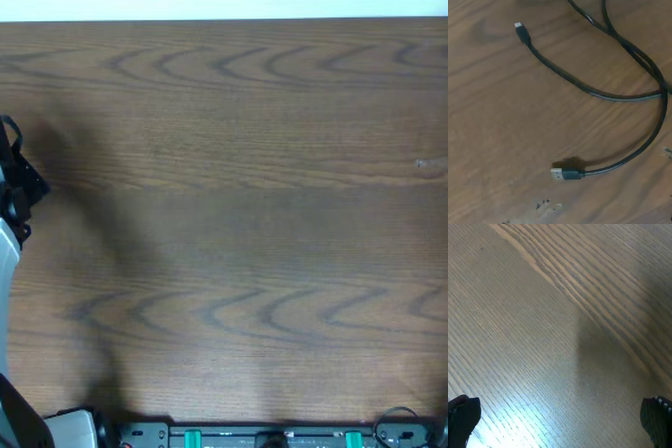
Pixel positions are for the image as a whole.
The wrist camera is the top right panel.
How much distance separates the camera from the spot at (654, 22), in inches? Looks like 14.6 inches.
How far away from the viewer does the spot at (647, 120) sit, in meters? 0.350 meters, roughly.
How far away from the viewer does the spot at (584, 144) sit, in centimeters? 35.2 centimeters or so.
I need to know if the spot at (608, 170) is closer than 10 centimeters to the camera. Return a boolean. False
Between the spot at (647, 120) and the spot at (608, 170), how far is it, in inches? Around 2.6 inches.
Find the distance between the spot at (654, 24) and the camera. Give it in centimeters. About 37.0 centimeters.
